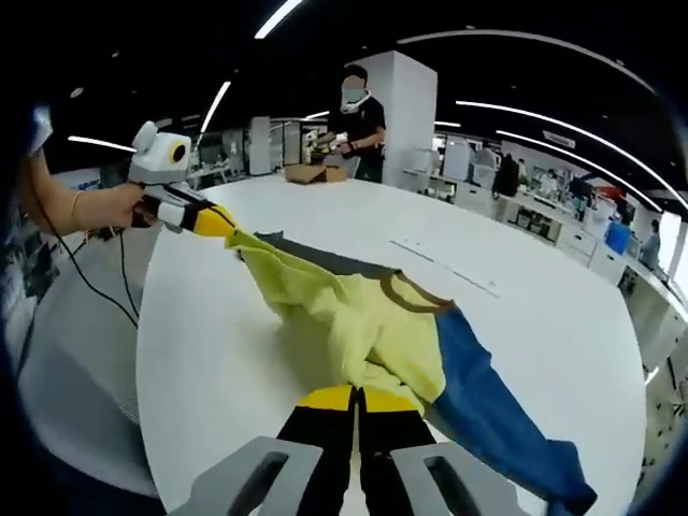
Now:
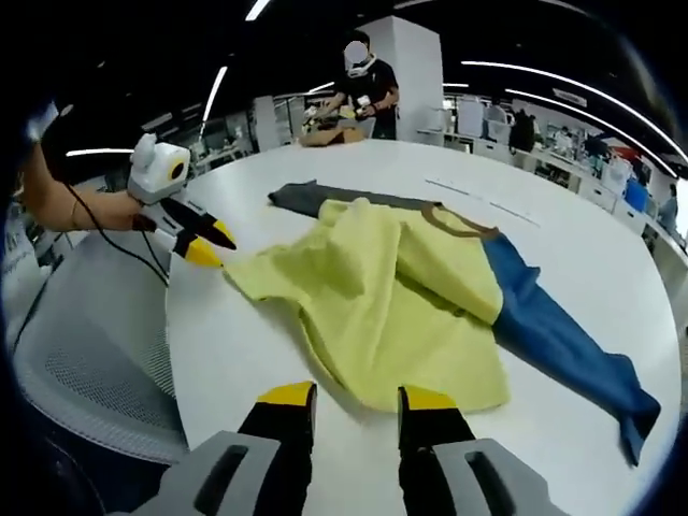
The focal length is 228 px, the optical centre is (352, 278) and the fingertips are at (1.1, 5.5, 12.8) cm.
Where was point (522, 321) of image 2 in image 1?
[460, 407]
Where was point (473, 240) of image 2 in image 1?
[426, 316]
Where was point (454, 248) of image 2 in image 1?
[407, 325]
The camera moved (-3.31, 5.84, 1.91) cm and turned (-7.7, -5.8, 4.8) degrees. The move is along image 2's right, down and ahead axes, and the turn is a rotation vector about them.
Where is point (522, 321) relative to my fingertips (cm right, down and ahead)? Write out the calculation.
Match in image 1: (460, 407)
Lens distortion: too large to triangulate
Depth ≈ 15.8 cm
Right of the camera ≈ 15.0 cm
Down from the camera ≈ 3.8 cm
Offset = (right, down, depth) - fingertips = (15.0, 3.8, 15.8) - (1.1, 5.5, 12.8) = (13.9, -1.7, 3.0) cm
Would closing now pinch that exact spot? no
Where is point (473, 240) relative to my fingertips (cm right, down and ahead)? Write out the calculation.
Match in image 1: (426, 316)
Lens distortion: too large to triangulate
Depth ≈ 27.3 cm
Right of the camera ≈ 16.2 cm
Down from the camera ≈ -5.2 cm
Offset = (right, down, depth) - fingertips = (16.2, -5.2, 27.3) - (1.1, 5.5, 12.8) = (15.1, -10.7, 14.5) cm
Would closing now pinch that exact spot? no
